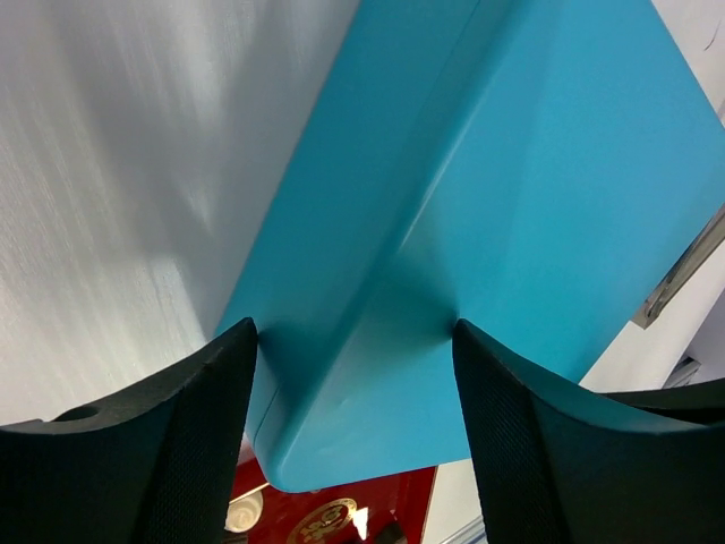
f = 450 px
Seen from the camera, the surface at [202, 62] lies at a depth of 12.6 cm.
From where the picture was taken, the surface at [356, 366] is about 13.0 cm away.
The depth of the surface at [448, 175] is 11.0 cm.
